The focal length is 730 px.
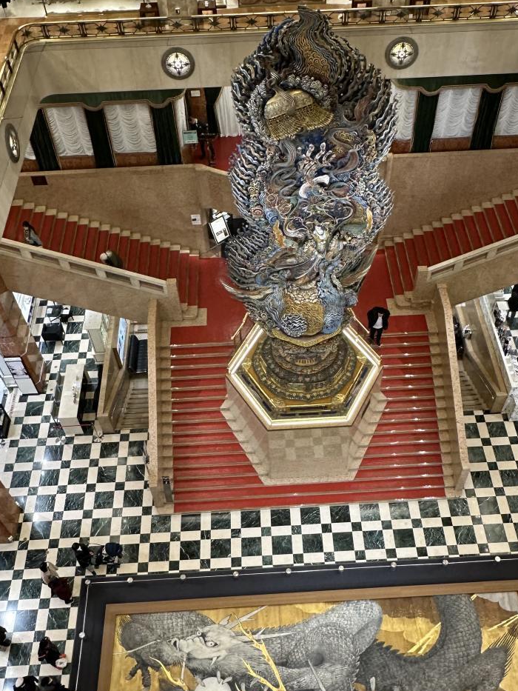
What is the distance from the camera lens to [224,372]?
15941 millimetres

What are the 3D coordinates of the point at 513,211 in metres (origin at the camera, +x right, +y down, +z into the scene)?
(6.03, -3.16, 17.30)

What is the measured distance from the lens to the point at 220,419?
15405mm

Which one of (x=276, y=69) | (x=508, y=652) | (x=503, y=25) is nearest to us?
(x=276, y=69)

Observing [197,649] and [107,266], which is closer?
[197,649]

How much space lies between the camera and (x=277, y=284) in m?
12.4

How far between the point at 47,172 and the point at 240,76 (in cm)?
836

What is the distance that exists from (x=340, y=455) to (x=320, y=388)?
1.44 metres

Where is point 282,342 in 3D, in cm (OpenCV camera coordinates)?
(45, -5, 1390)

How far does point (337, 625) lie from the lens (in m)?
12.5

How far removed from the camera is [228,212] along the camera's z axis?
18035 mm

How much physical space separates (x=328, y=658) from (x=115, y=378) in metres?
8.39

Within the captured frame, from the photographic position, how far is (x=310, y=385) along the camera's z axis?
46.4 ft

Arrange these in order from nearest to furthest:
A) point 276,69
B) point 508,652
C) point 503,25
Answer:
point 276,69 < point 508,652 < point 503,25

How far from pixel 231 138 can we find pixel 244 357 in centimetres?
635

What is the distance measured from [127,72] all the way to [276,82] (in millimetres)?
6112

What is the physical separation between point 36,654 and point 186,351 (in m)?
6.77

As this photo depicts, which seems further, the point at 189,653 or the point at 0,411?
the point at 0,411

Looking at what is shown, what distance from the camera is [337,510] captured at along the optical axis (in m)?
14.4

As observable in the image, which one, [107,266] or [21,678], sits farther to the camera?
[107,266]

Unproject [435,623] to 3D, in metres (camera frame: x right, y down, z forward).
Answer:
(3.11, 4.90, 12.52)

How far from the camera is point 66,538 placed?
14401mm

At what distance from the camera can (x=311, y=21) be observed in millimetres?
9725
